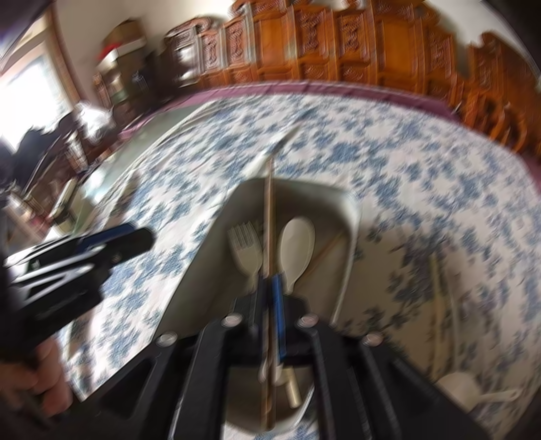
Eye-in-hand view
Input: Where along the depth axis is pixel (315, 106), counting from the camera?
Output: 42.7 cm
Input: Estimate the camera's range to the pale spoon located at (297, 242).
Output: 20.2 cm
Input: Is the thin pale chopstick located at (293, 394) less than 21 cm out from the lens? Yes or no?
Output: yes
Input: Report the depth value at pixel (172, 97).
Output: 135.1 cm
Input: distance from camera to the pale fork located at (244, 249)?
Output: 20.2 cm
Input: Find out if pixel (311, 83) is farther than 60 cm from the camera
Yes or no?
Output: yes
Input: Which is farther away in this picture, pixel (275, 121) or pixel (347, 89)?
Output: pixel (347, 89)
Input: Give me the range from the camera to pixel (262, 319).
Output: 8.2 cm
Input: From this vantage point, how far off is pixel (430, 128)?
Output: 32.2 cm
